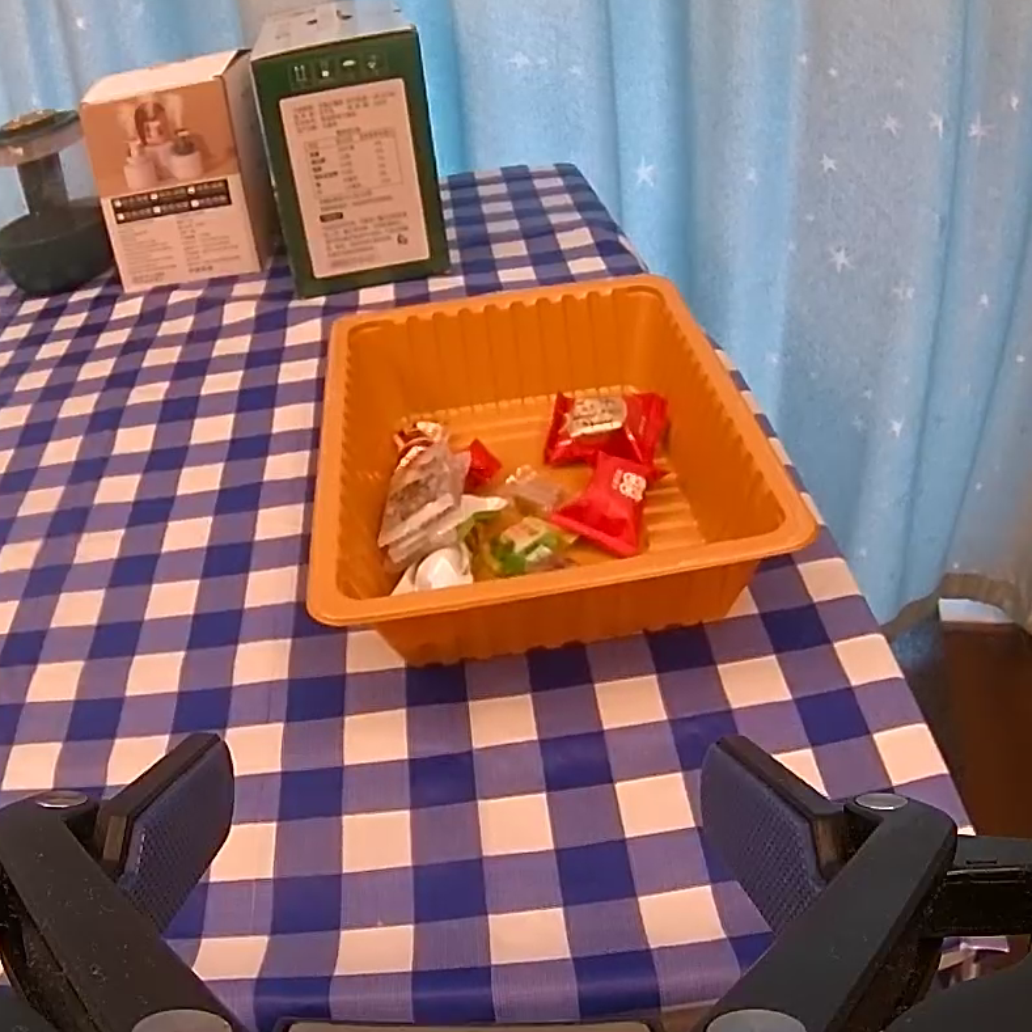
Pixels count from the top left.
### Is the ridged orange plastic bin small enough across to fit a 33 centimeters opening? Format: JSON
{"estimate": true}

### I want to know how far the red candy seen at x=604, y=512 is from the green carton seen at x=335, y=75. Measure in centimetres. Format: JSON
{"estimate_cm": 39.5}

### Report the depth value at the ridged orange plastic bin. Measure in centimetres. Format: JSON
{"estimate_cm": 60.0}

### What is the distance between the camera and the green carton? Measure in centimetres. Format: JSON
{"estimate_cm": 65.8}

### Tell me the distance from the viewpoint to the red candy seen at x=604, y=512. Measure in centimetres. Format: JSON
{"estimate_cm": 48.9}

